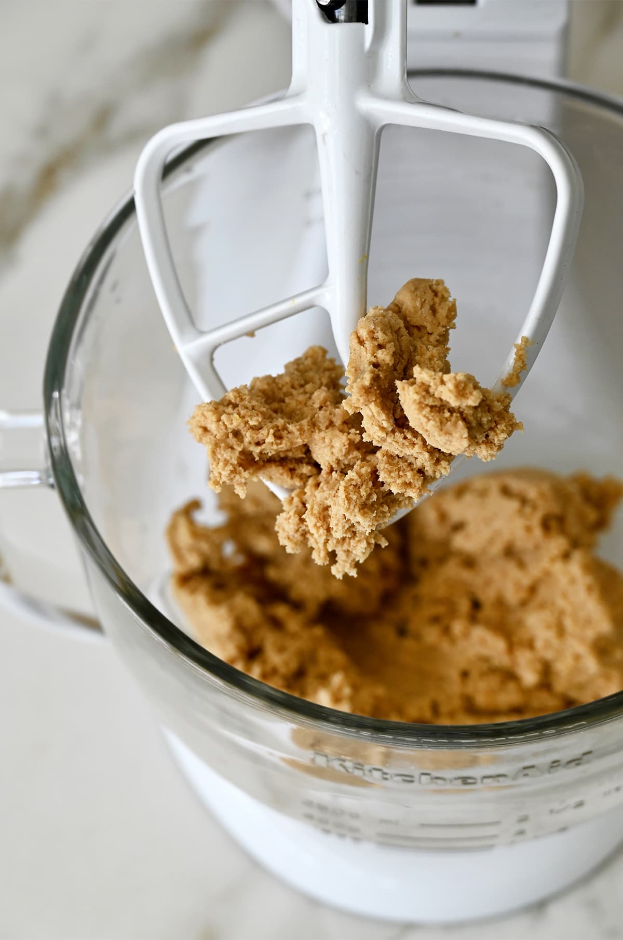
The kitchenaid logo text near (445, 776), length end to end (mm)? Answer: approximately 90 mm
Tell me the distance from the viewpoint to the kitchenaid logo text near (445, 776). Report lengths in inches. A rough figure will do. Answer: approximately 17 in
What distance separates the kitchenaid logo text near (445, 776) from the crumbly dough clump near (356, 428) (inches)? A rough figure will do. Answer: approximately 5 in
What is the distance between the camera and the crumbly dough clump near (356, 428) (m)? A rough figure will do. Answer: approximately 0.44 m
